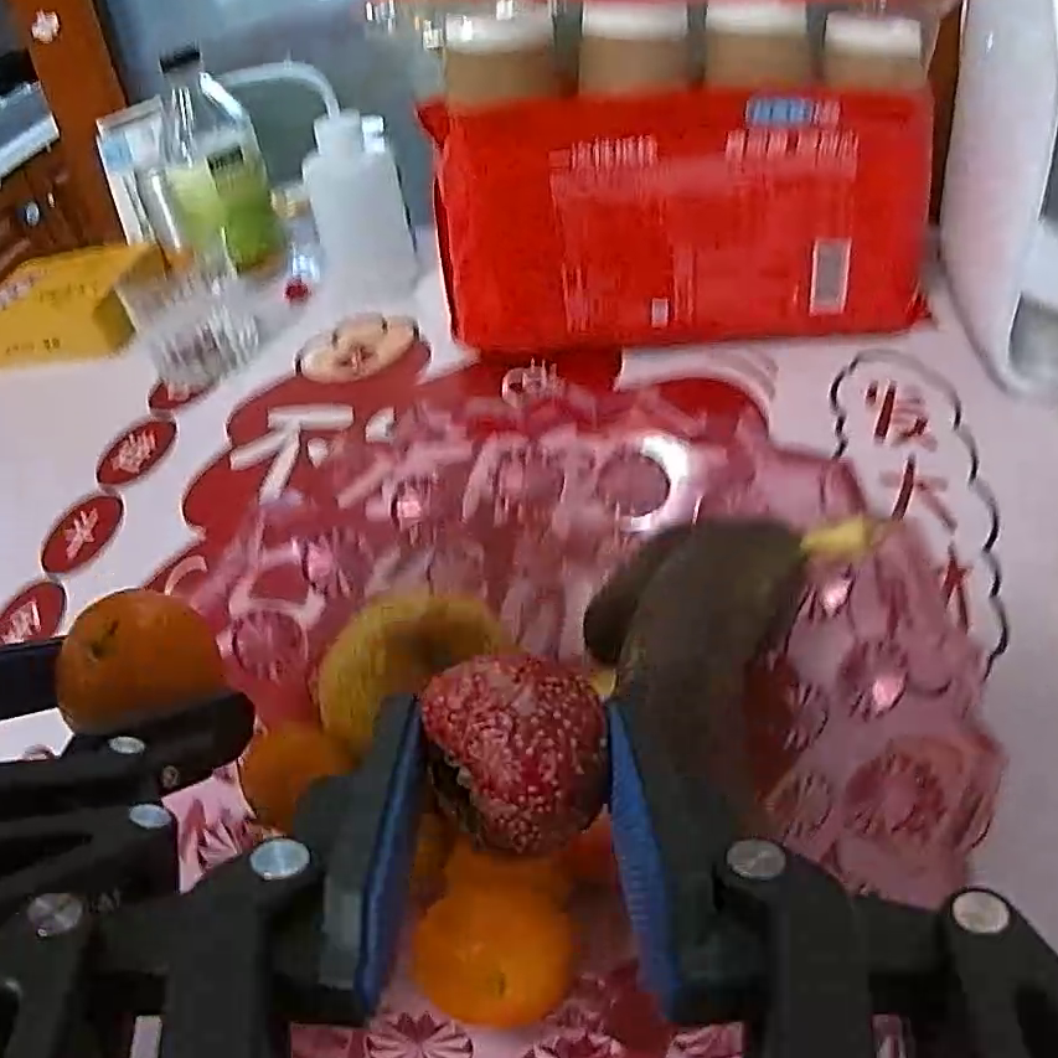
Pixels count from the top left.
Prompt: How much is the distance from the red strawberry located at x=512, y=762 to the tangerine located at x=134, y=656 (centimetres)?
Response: 10.5

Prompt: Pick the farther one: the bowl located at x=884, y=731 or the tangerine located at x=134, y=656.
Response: bowl

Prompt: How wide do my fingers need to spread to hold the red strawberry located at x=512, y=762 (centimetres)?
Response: 2.6

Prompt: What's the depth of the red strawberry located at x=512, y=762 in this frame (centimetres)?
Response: 10.8

